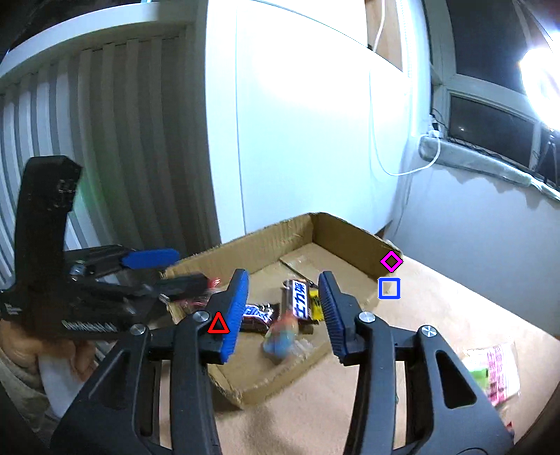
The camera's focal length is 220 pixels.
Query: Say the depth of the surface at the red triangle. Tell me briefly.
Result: The camera is 76 mm from the surface at the red triangle.
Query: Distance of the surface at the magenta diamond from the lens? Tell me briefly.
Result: Around 259 mm.
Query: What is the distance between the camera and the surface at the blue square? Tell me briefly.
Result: Maybe 273 mm.
